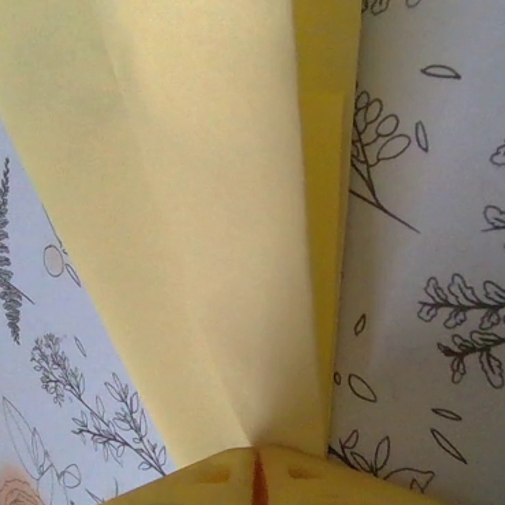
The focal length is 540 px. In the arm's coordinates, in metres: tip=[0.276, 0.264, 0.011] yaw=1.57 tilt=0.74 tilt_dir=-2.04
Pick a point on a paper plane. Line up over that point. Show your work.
Paper plane: at (182, 188)
Going straight down, the gripper lands at: (267, 468)
Error right in the picture ~ -0.011 m
Error up in the picture ~ 0.049 m
Picture right, in the arm's axes = (cos(yaw), sin(yaw)) = (cos(1.57), sin(1.57)) = (0.001, 1.000)
Picture up, in the arm's axes = (-sin(yaw), cos(yaw)) = (-1.000, 0.001)
Move = error right * picture right + error up * picture up = -0.011 * (0.001, 1.000) + 0.049 * (-1.000, 0.001) = (-0.049, -0.011) m
Goal = tip + move = (0.276, 0.264) + (-0.049, -0.011) = (0.227, 0.253) m
Distance to move = sqrt((-0.049)**2 + (-0.011)**2) = 0.050 m
Already lined up (within 0.02 m)? 0.050 >= 0.02, so no
